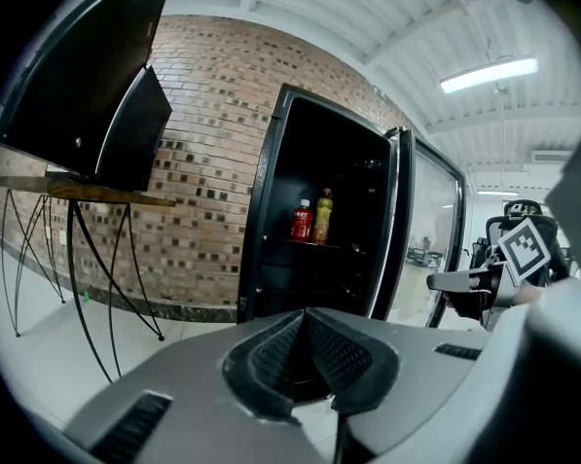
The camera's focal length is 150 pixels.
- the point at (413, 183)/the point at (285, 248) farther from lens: point at (285, 248)
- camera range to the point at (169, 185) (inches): 26.9
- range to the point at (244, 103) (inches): 29.2
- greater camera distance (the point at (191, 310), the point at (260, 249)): point at (191, 310)
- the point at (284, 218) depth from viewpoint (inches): 23.9
